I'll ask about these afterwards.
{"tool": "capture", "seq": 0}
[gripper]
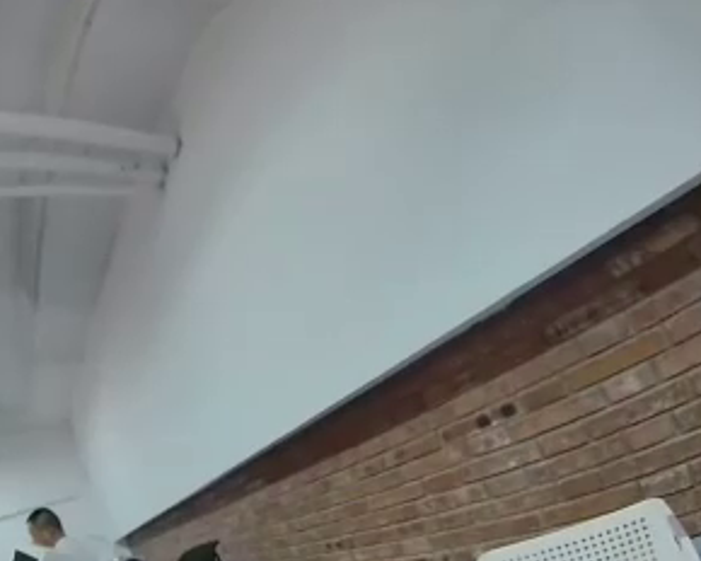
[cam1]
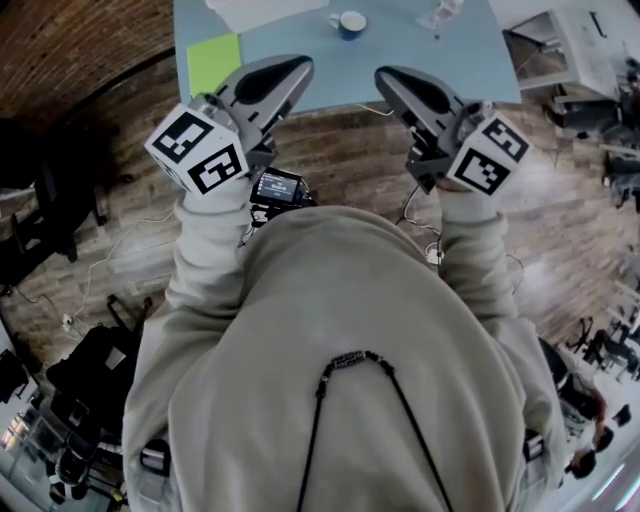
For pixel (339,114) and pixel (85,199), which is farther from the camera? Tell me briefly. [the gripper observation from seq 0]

Pixel (85,199), by depth.

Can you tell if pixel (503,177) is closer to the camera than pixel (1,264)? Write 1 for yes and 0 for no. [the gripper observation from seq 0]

1

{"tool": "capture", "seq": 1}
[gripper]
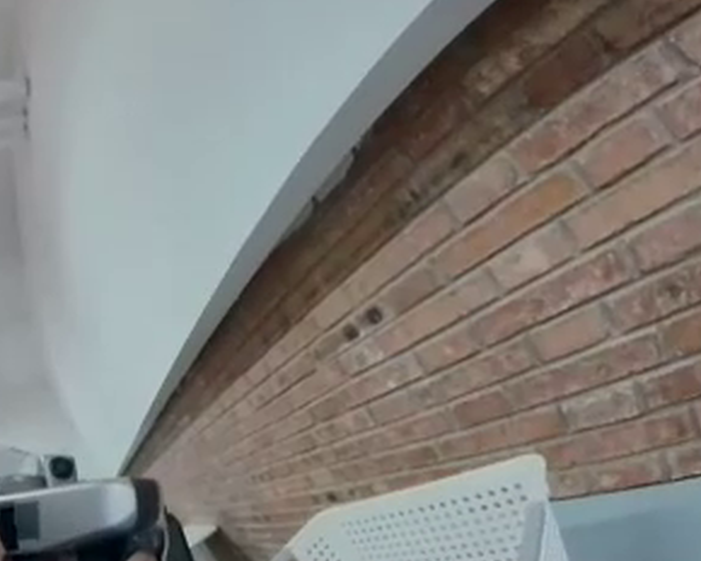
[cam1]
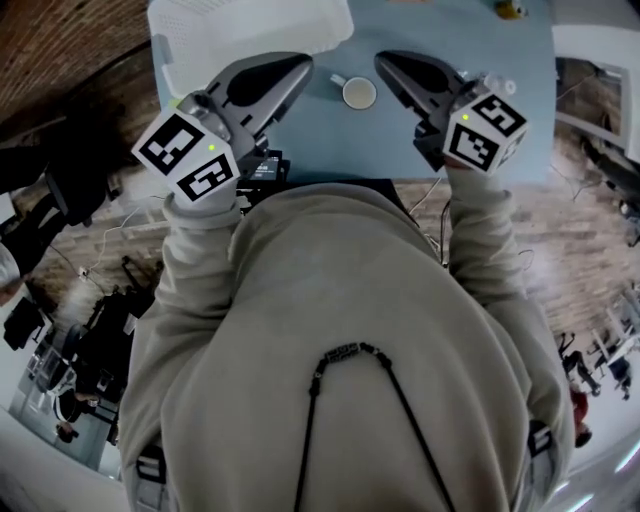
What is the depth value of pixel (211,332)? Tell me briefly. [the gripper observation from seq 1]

About 95 centimetres.

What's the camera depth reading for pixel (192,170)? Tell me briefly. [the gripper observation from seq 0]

Maybe 152 centimetres.

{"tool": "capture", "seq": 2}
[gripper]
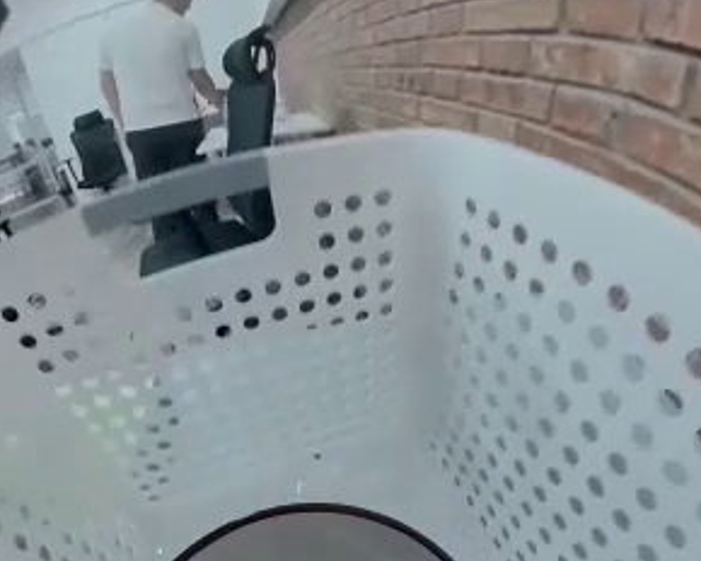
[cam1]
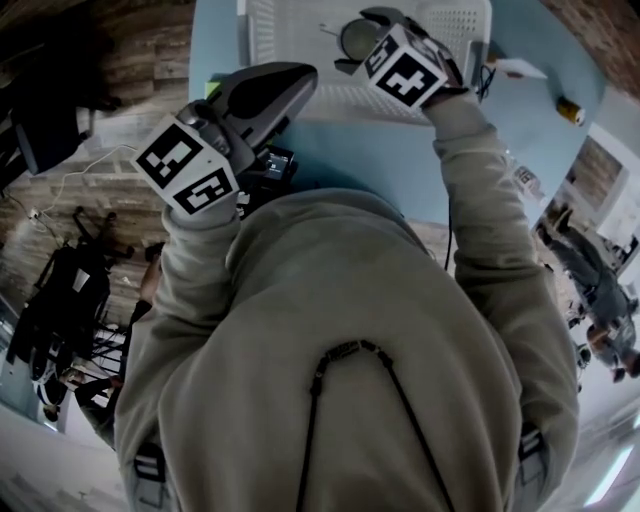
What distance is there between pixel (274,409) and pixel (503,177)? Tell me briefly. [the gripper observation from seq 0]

Around 94 centimetres.

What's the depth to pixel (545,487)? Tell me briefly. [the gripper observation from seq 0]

About 73 centimetres.

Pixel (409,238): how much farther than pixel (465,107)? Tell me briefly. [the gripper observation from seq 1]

Just about 9 centimetres.

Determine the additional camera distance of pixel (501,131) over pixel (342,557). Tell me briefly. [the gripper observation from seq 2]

By about 54 centimetres.

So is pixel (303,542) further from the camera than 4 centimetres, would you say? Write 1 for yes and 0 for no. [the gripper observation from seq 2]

1

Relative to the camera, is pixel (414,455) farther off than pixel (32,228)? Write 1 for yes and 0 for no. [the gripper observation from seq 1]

0

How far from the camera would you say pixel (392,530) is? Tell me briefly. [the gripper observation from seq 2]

Somewhere near 7 centimetres.

